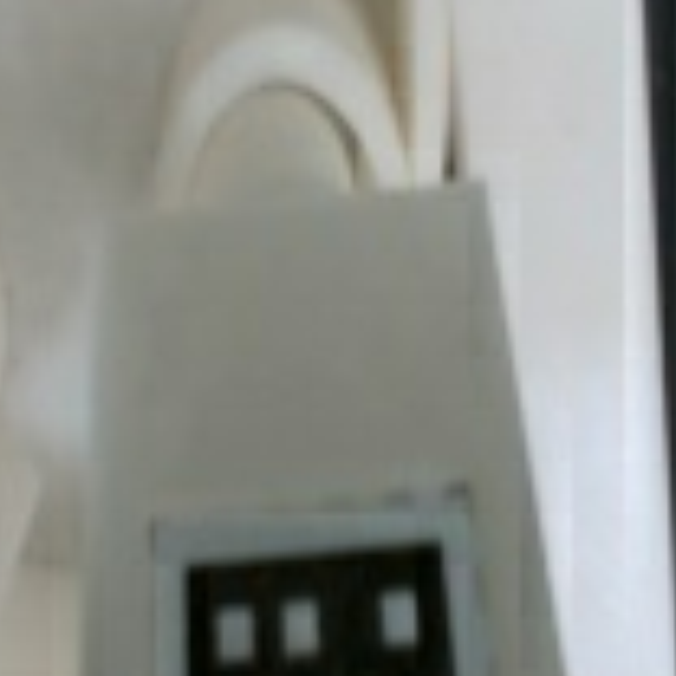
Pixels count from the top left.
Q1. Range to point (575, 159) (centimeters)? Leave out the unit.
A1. 12.4

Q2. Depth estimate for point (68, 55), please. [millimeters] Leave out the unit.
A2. 139

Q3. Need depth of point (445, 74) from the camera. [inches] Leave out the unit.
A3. 4.8

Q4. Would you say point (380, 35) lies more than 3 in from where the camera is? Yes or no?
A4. Yes.

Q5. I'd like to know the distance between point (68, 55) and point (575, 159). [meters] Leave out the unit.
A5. 0.067

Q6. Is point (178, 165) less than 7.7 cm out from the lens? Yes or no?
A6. No.

